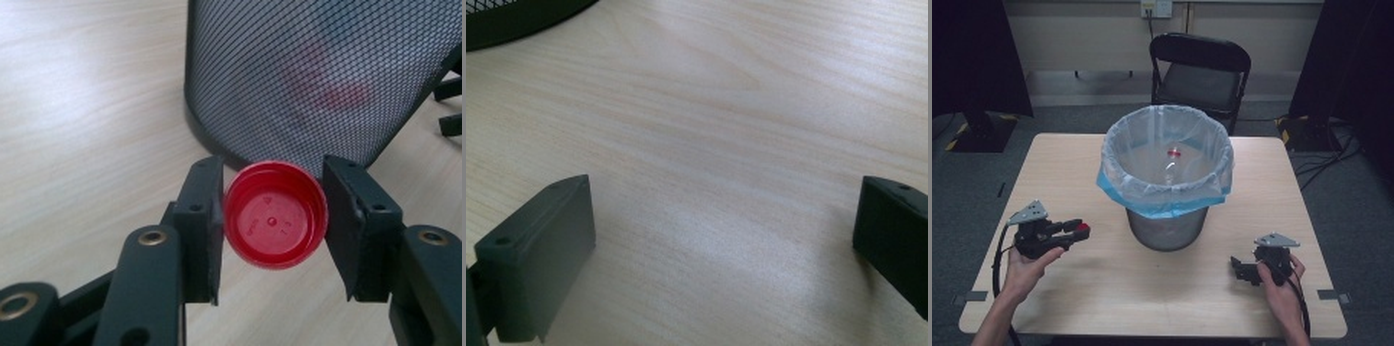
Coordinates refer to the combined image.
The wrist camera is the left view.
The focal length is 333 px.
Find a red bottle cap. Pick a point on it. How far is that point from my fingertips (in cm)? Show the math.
Where the fingertips would meet: at (270, 184), depth ≈ 11.4 cm
Red bottle cap: at (274, 213), depth ≈ 9.4 cm
Ahead = object depth − fingertip depth = 9.4 − 11.4 = -2.0 cm
Right of the fingertips ≈ 0.0 cm
Down from the fingertips ≈ 0.7 cm
Distance = √(ahead² + right² + down²) = √((-2.0)² + 0.0² + 0.7²) = 2.1 cm
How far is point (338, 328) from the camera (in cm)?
19.0
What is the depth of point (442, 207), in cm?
28.7
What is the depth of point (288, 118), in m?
0.214
